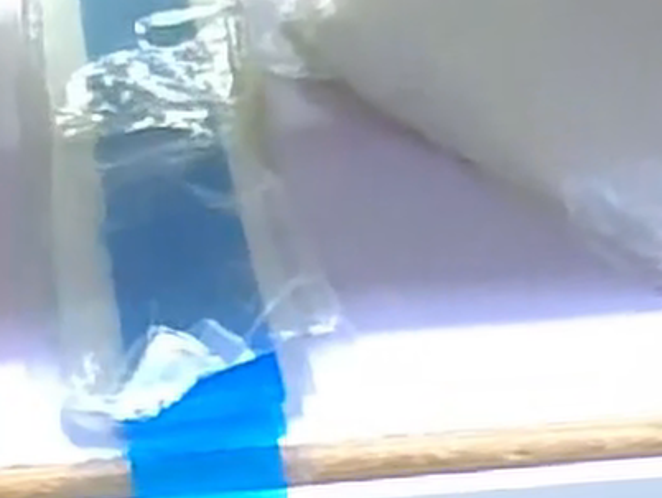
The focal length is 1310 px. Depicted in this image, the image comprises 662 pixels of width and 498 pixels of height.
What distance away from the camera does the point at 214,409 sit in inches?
13.69

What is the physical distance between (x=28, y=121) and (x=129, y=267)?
3.65 inches

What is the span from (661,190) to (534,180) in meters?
0.041

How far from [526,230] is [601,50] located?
0.190ft

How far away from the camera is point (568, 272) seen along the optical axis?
1.329 ft

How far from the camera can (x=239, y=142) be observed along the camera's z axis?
1.435ft

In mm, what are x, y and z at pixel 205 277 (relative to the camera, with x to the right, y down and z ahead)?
(-36, 8, 372)

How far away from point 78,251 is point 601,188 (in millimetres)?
160

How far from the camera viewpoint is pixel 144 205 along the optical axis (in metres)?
0.396

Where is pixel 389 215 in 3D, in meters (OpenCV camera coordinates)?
(0.018, -0.010, 0.419)

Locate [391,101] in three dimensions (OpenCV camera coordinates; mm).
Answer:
(20, -49, 454)

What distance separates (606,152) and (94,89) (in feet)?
0.585

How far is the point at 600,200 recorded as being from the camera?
1.334ft

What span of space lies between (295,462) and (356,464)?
0.67 inches

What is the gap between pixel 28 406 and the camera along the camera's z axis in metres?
0.360

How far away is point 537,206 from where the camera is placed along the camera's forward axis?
0.420 m

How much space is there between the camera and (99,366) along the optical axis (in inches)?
14.07

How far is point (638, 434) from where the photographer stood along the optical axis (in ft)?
1.204
